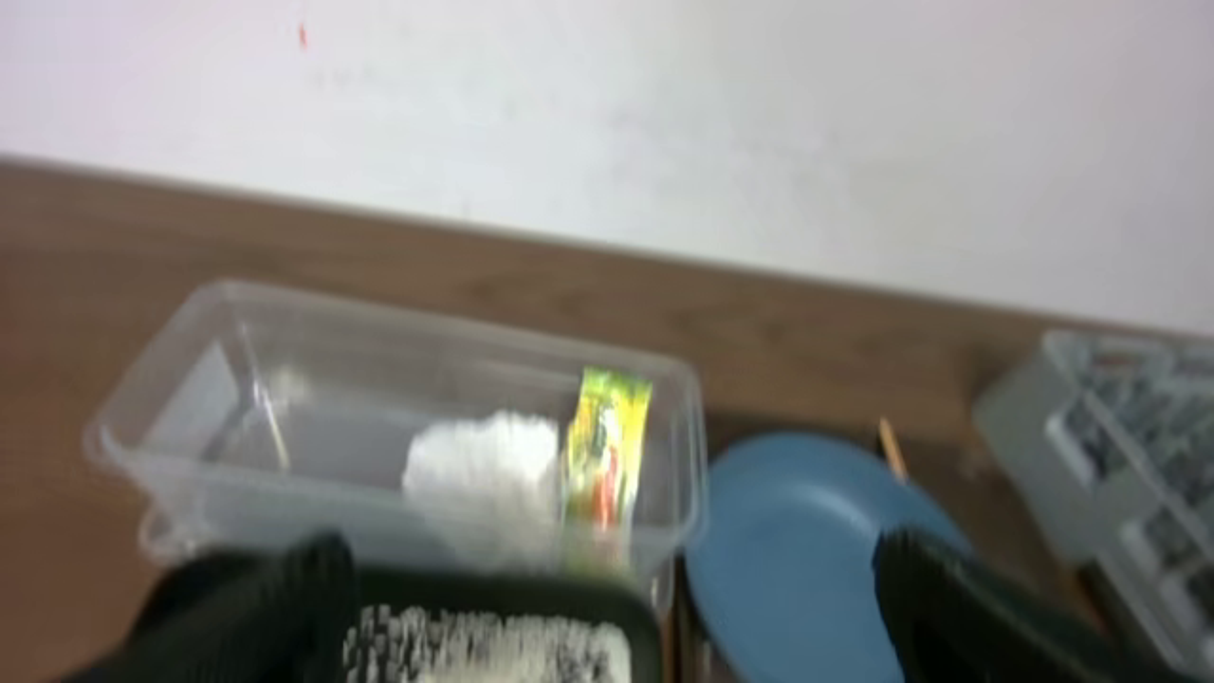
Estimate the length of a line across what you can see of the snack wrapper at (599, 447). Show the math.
Actual span ≈ 4.9 cm
Opposite edges: (566, 443), (641, 454)
Apparent span = √((641 - 566)² + (454 - 443)²) = 76 px
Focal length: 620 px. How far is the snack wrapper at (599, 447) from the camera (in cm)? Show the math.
Distance from the camera = focal length × actual span / apparent span = 620 × 4.9 / 76 = 40.0 cm
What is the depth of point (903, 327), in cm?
66.0
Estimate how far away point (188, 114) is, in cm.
54.7
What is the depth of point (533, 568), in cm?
35.4
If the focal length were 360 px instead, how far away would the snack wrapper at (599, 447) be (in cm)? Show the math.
Distance from the camera = focal length × actual span / apparent span = 360 × 4.9 / 76 = 23.2 cm
